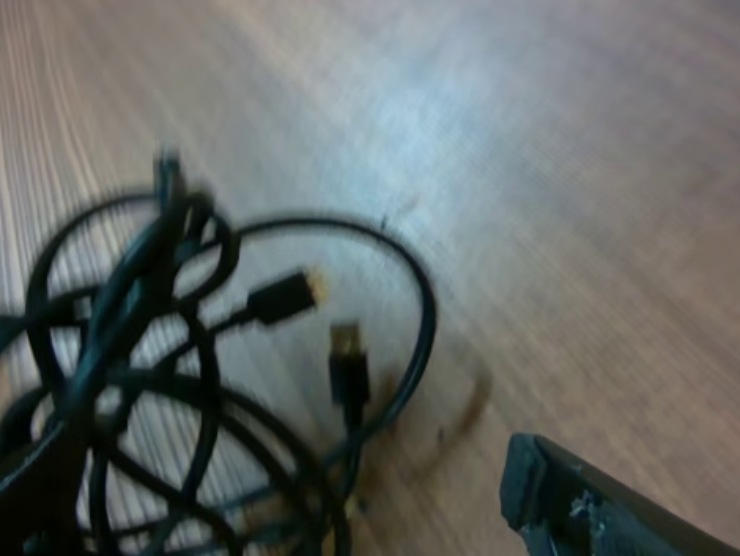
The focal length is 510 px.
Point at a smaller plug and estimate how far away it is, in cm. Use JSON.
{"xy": [347, 358], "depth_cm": 19.5}
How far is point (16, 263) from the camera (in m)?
0.345
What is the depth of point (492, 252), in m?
0.212
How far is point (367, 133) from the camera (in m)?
0.260
